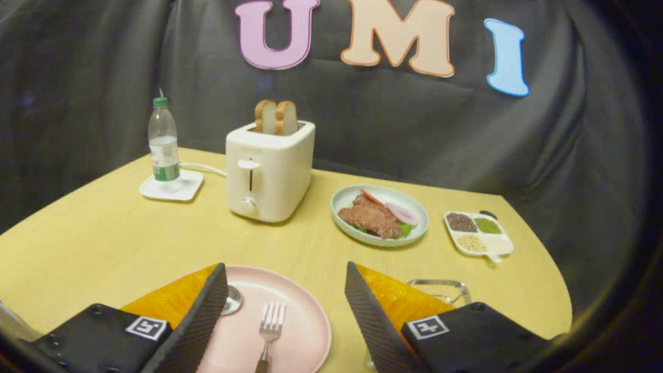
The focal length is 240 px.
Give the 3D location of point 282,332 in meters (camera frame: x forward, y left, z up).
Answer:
(0.234, 0.049, -0.197)

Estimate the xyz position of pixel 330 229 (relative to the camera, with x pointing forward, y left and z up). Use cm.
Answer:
(45.1, 0.0, -9.3)

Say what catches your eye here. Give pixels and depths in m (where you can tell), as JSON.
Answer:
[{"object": "pink plate", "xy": [300, 312], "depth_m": 0.263}, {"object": "holder", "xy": [442, 289], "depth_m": 0.333}, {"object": "fork", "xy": [264, 356]}, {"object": "spoon", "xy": [232, 300]}]

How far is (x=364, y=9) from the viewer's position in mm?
501

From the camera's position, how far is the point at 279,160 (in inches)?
14.92

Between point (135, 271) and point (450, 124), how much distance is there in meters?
0.822

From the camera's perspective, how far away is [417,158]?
2.327 feet

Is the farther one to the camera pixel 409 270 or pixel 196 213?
pixel 196 213

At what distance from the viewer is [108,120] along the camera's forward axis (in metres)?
0.556

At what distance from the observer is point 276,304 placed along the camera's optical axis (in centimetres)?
27.0

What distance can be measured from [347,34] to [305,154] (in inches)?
16.56

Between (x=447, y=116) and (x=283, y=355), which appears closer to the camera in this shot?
(x=283, y=355)

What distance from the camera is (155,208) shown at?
0.403 metres

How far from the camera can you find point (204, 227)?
0.393 meters

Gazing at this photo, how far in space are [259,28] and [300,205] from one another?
59.9 centimetres

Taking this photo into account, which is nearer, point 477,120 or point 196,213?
point 196,213

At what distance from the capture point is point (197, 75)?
2.143ft

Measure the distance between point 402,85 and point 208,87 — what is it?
613 mm
